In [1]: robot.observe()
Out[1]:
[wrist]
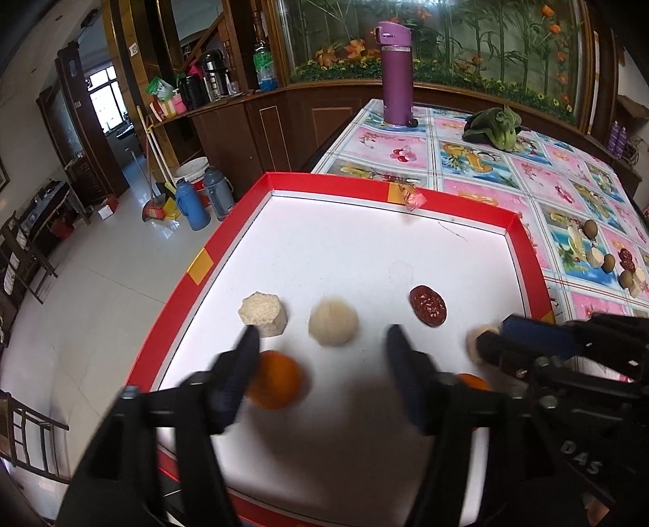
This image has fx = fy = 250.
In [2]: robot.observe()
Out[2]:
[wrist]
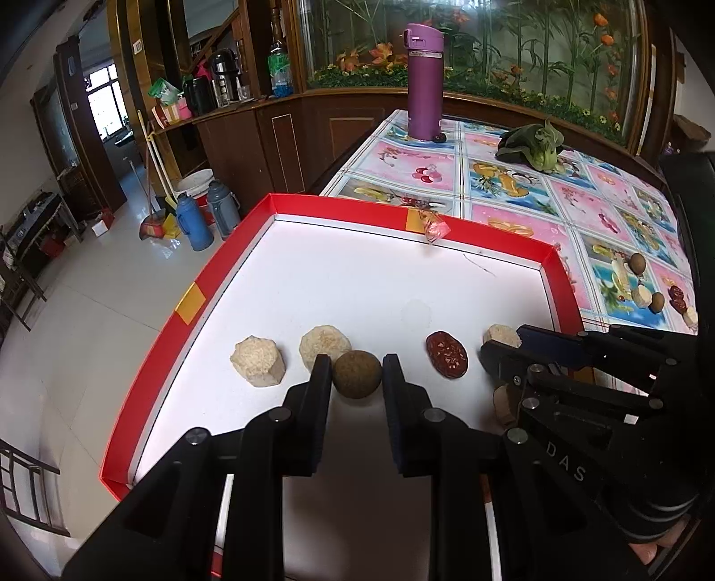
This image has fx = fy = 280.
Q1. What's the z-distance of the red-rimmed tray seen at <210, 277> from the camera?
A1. 17.0 centimeters

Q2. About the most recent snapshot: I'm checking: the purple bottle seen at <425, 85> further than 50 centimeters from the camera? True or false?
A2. False

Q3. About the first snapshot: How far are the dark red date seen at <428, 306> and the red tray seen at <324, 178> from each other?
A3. 14.8 centimeters

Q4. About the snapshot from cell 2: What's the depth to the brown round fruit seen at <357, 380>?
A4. 11.8 centimeters

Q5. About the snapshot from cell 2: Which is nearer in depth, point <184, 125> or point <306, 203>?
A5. Point <306, 203>

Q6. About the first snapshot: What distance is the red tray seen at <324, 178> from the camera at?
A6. 22.3 centimeters

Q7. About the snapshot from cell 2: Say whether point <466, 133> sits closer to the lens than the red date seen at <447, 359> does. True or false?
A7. False

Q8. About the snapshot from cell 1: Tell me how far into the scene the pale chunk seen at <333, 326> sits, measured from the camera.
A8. 13.1 centimeters

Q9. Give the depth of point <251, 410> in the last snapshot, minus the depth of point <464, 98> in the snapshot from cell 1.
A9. -70.6 centimeters

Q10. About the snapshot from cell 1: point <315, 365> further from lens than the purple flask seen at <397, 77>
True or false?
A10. False

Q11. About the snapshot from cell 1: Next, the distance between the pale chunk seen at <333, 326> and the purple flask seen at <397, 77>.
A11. 44.9 centimeters

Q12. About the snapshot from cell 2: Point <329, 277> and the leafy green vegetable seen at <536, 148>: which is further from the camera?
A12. The leafy green vegetable seen at <536, 148>

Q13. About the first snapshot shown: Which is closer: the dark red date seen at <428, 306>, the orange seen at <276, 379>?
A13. The orange

